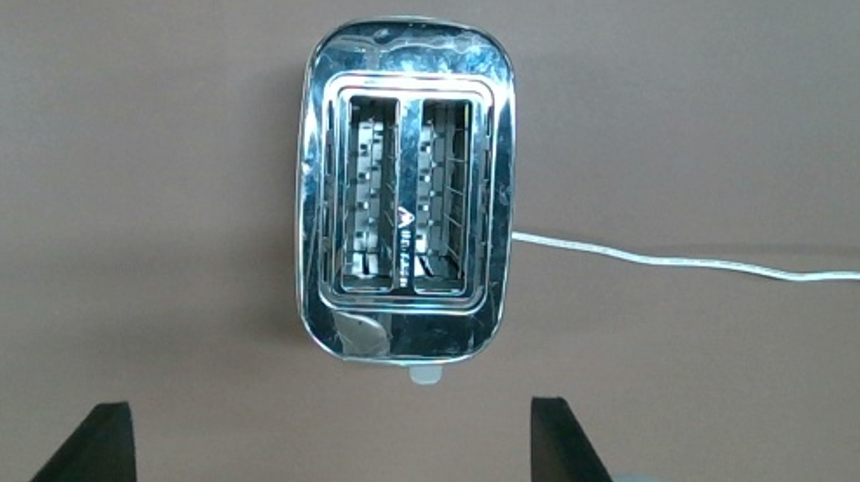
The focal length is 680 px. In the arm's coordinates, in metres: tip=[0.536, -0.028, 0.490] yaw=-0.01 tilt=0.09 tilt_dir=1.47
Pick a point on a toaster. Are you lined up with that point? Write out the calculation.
Toaster: at (408, 207)
Spot straight below the gripper: (355, 231)
Error right in the image ~ 0.039 m
Error up in the image ~ 0.020 m
Image right, in the arm's axes = (cos(yaw), sin(yaw)) = (cos(-0.01), sin(-0.01)) = (1.000, -0.010)
Image up, in the arm's axes = (-sin(yaw), cos(yaw)) = (0.010, 1.000)
Move = error right * image right + error up * image up = 0.039 * (1.000, -0.010) + 0.020 * (0.010, 1.000) = (0.039, 0.020) m
Goal = tip + move = (0.536, -0.028) + (0.039, 0.020) = (0.575, -0.008) m
Distance to move = sqrt(0.039**2 + 0.020**2) = 0.044 m
Lined up (within 0.02 m)? 0.044 >= 0.02, so no
